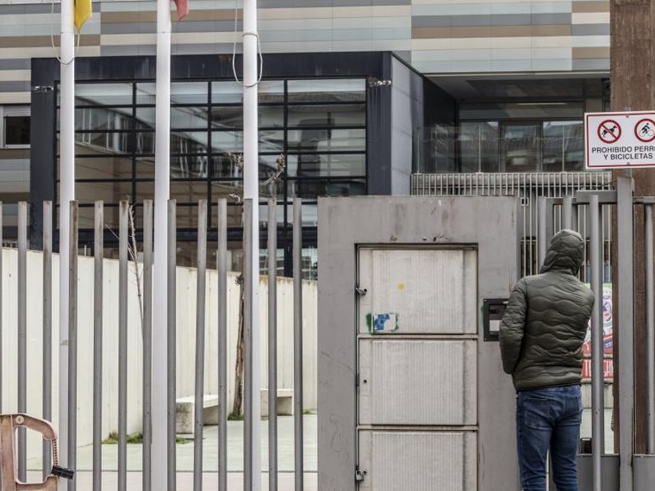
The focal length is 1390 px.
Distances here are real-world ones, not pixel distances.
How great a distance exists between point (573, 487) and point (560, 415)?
44cm

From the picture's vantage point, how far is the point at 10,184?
47.6 m

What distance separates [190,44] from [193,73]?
5048mm

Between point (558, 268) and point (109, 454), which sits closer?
point (558, 268)

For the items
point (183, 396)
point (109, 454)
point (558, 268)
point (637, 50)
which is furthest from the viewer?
point (183, 396)

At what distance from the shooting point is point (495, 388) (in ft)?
27.4

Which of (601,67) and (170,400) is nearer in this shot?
(170,400)

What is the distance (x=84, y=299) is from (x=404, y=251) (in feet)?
27.5

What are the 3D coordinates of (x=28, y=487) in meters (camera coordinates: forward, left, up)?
(7.83, 1.66, -1.34)

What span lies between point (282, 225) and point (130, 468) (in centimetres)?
2329

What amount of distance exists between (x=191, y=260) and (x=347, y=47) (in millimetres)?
10032

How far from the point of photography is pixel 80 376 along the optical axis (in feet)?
52.9

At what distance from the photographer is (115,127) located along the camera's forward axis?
4081 centimetres

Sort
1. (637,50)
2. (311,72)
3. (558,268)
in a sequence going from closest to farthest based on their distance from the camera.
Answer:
(558,268) → (637,50) → (311,72)

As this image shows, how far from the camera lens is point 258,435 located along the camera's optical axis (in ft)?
28.8

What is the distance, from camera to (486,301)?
8298mm

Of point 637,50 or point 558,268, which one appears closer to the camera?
point 558,268

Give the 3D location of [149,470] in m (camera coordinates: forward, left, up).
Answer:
(8.71, 1.10, -1.40)

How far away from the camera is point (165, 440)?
28.9 feet

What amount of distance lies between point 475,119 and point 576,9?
548cm

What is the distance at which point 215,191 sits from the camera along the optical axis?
134 feet

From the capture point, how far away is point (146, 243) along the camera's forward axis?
8.69 m

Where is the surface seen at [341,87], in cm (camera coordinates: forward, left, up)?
(4068, -42, 463)
